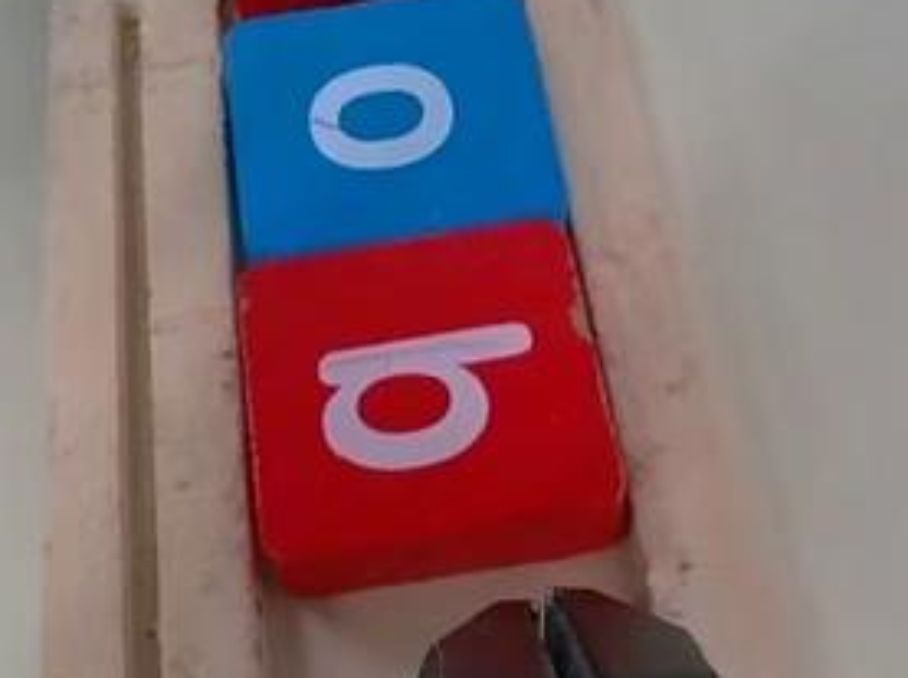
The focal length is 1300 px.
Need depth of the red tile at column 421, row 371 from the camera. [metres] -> 0.109 metres
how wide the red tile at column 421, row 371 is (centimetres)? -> 2.9 centimetres
